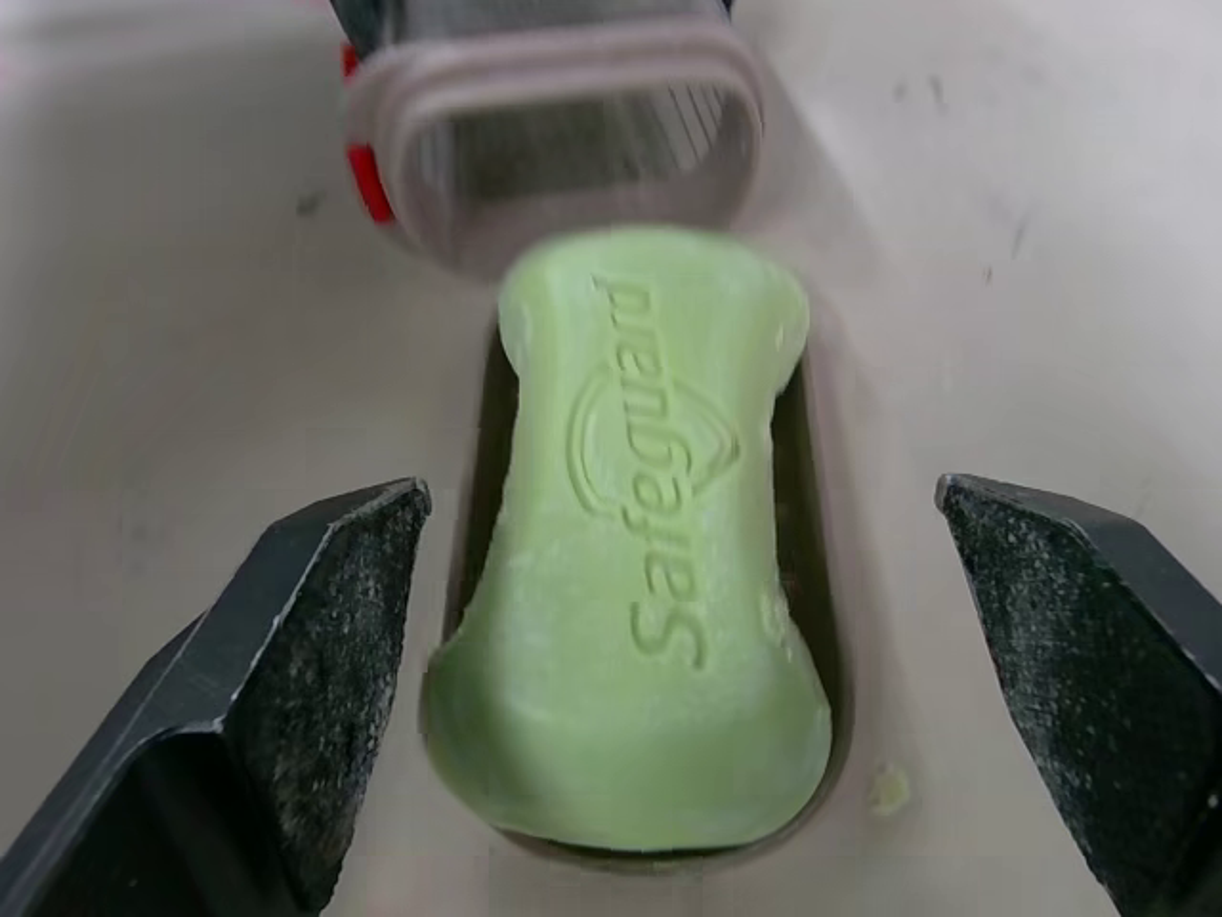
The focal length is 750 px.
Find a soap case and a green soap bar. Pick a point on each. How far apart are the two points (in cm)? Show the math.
Soap case: pixel (531, 138), depth ≈ 16.4 cm
Green soap bar: pixel (625, 698), depth ≈ 8.0 cm
Difference in the image plane ≈ 9.8 cm
Depth difference = 16.4 - 8.0 = 8.4 cm
Total distance = √(difference in the image plane² + depth difference²) = √(9.8² + 8.4²) = 12.9 cm
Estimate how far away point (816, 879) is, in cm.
9.2
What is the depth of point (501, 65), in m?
0.111
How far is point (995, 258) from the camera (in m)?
0.154
